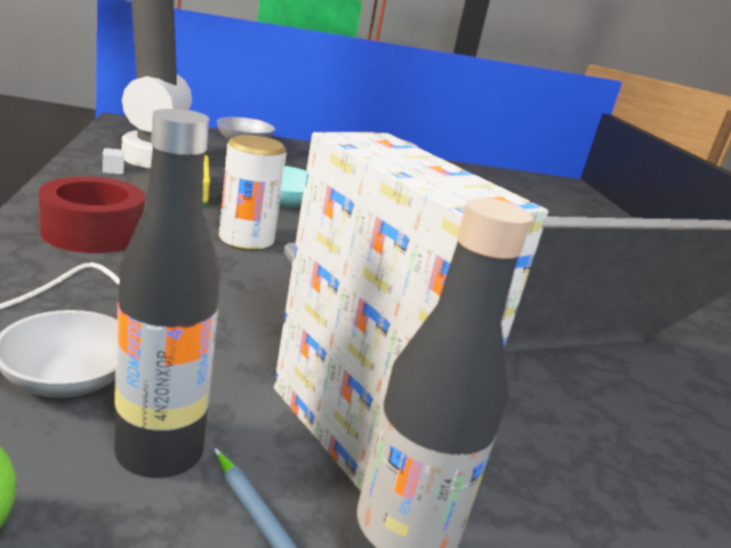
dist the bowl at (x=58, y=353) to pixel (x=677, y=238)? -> About 48.6 centimeters
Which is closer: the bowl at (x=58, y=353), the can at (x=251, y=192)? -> The bowl
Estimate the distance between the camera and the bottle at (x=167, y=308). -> About 36.8 centimeters
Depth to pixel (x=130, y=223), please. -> About 70.1 centimeters
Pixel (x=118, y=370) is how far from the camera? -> About 40.1 centimeters
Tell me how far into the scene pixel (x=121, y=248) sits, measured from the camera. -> About 70.3 centimeters
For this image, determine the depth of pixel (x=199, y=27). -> About 116.0 centimeters
